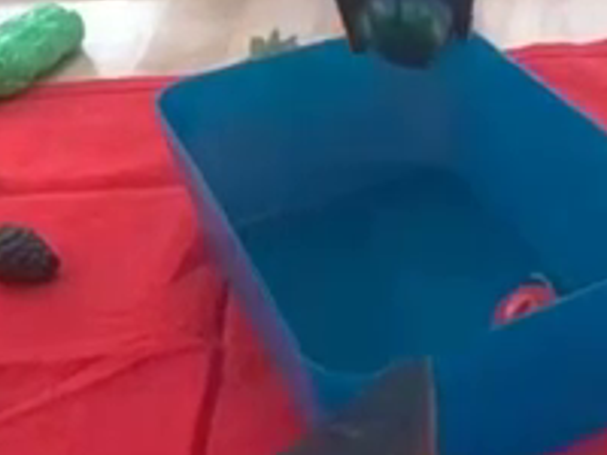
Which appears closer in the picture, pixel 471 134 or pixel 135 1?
pixel 471 134

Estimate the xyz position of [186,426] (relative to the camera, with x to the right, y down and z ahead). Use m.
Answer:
(-0.037, 0.065, 0.331)

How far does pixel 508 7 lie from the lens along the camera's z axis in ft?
1.887

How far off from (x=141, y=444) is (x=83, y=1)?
0.406 m

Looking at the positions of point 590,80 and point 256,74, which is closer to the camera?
point 256,74

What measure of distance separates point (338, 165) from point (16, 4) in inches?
13.32

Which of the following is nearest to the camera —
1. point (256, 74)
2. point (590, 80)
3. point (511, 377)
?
point (511, 377)

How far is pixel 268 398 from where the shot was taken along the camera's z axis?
334mm

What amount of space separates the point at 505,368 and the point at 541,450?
0.147ft

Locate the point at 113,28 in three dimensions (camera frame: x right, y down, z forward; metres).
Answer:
(-0.109, -0.118, 0.619)

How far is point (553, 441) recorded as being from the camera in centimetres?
28.8

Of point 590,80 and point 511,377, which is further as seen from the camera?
point 590,80

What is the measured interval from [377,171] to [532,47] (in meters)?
0.153

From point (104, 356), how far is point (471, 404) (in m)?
0.156

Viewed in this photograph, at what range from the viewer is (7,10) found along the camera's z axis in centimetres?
66.7

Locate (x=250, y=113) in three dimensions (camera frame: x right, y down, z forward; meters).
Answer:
(-0.019, -0.045, 0.400)

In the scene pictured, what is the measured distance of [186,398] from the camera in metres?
0.341

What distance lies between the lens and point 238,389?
1.118 ft

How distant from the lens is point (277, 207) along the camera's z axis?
0.422 metres

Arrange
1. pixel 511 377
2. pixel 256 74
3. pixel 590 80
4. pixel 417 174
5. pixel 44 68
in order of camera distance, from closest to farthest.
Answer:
pixel 511 377, pixel 256 74, pixel 417 174, pixel 590 80, pixel 44 68

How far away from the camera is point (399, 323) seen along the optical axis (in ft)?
1.178

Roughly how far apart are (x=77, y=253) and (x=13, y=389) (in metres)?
0.079

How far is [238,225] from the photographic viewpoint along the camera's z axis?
0.419 m
